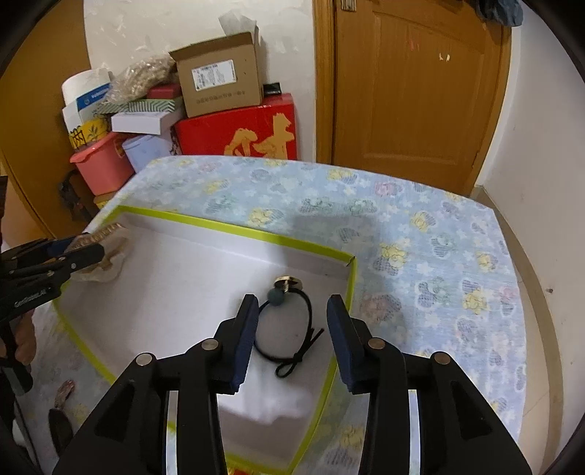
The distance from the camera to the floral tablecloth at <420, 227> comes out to 8 in.
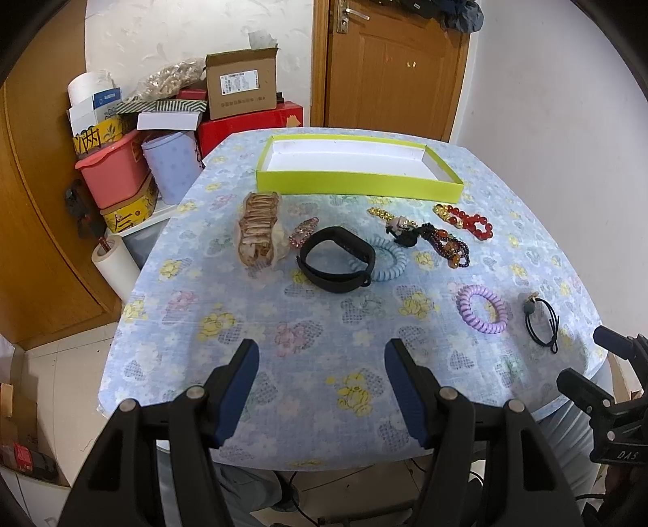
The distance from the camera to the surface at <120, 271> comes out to 25 in.
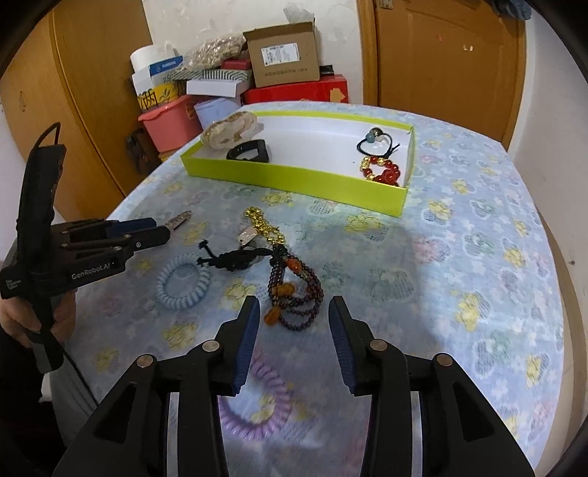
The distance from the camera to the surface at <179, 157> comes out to 13 in.
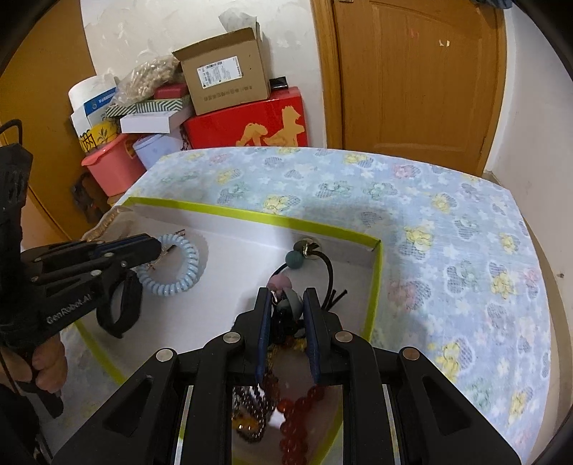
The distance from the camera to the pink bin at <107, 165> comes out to 22 in.
